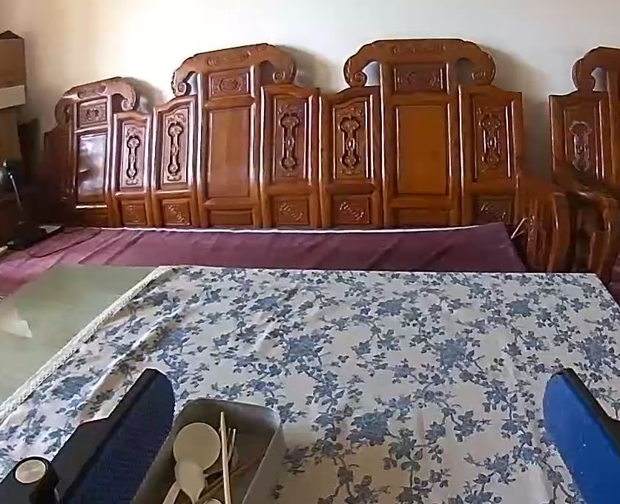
distance the point at (481, 277) to the point at (616, 274) (m) = 0.43
far object the point at (538, 257) vs the point at (481, 277) = point at (538, 257)
the point at (124, 19) depth estimate (m) = 1.72
estimated depth of the point at (101, 194) (m) = 1.90
the point at (388, 56) vs the point at (616, 274) nearer = point at (616, 274)
